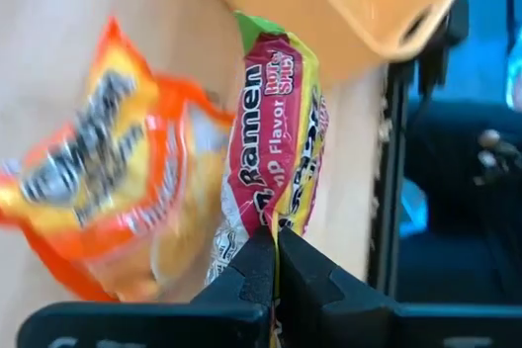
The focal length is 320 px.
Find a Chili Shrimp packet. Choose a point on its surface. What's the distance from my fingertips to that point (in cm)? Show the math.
Where the fingertips would meet: pixel (269, 237), depth ≈ 11.0 cm
Chili Shrimp packet: pixel (280, 127), depth ≈ 10.2 cm
Ahead = object depth − fingertip depth = 10.2 − 11.0 = -0.8 cm
Right of the fingertips ≈ 0.3 cm
Down from the fingertips ≈ -3.7 cm
Straight-line distance = √(ahead² + right² + down²) = √((-0.8)² + 0.3² + (-3.7)²) = 3.8 cm
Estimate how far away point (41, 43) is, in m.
0.192
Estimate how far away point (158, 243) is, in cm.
15.6
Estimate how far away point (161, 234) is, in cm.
15.6
